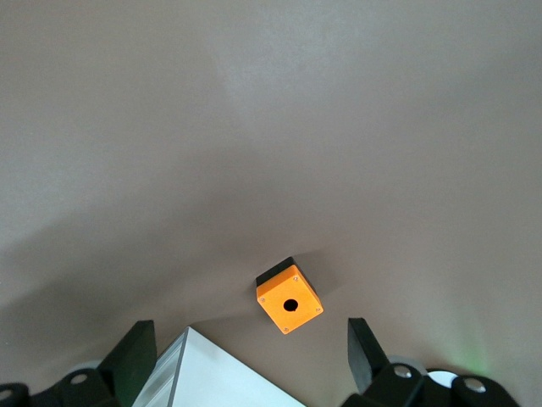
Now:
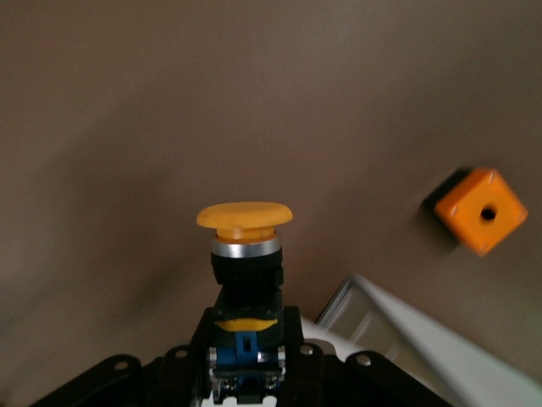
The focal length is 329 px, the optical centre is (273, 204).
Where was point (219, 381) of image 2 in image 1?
moved
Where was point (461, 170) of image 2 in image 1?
[289, 260]
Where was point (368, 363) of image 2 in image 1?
on the gripper
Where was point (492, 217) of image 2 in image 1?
[294, 308]
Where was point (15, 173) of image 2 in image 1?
out of view
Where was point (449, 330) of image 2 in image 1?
[271, 380]
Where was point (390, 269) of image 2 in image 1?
[224, 326]
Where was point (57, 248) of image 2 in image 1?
out of view
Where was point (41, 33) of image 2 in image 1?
out of view
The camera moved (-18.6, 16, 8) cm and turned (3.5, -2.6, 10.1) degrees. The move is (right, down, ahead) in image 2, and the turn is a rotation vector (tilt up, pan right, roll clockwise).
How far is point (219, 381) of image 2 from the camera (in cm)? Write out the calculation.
In image 1: it moved, so can't triangulate
Depth ≈ 12.2 cm
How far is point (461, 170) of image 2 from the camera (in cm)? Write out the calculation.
In image 1: (289, 260)
Lens distortion: small
With the camera's turn undone = (289, 260) rotated by (-3.5, 2.6, -10.1) degrees = (316, 276)
Disparity in x = 316 − 461 = -145 px
Pixels from centre = 316 − 273 = 43 px
Depth = (focal length × move right − pixels from centre × move ahead) / disparity = (329 × (-18.6) − 43 × 8) / (-145) = (-6119.4 − 344) / (-145) = -6463.4 / (-145) = 44.6 cm
